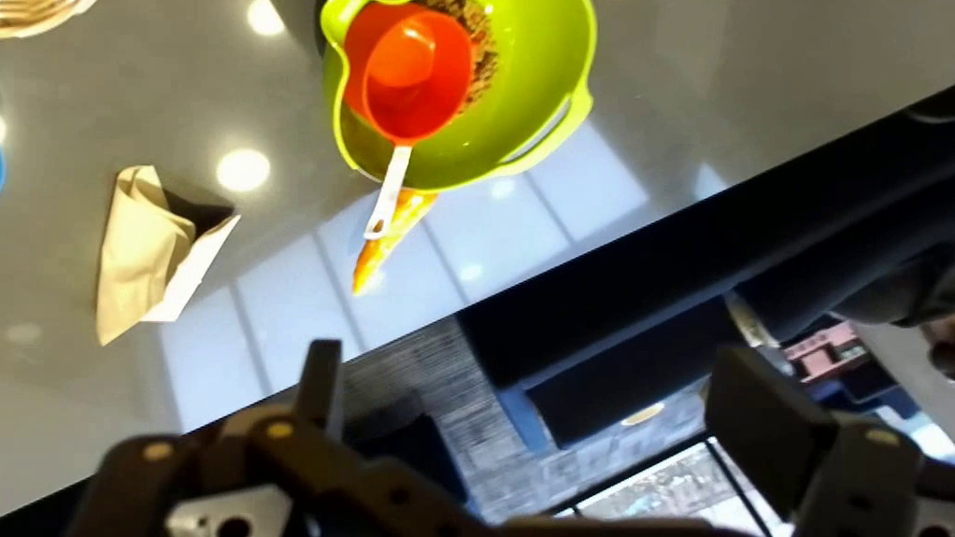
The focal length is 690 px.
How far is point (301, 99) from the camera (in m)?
0.517
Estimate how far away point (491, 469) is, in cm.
298.4
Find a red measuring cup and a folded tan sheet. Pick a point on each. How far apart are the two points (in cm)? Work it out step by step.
Red measuring cup: at (417, 72), depth ≈ 49.1 cm
Folded tan sheet: at (136, 259), depth ≈ 56.3 cm
Difference across the image ≈ 26.3 cm
Depth difference = 56.3 − 49.1 = 7.2 cm
Distance = √(difference across the image² + depth difference²) = √(26.3² + 7.2²) = 27.3 cm
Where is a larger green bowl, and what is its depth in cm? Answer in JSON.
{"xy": [544, 81], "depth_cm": 50.9}
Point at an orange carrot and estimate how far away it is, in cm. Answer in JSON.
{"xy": [373, 262], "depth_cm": 65.9}
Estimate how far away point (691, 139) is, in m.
0.754
